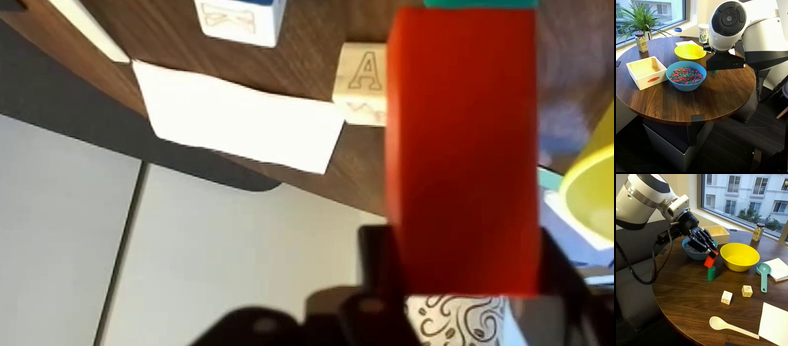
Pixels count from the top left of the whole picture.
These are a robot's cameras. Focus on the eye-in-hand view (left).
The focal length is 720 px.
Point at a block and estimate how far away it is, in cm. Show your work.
Pixel: (464, 144)
Edges: (459, 10), (465, 295)
Size in pixels = √((465 - 459)² + (295 - 10)²) = 285 px
Actual size ≈ 6.0 cm
Distance = focal length × actual size / size in pixels = 720 × 6.0 / 285 = 15.2 cm
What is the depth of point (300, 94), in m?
0.400
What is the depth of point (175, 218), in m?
1.749
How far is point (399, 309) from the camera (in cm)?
12.8
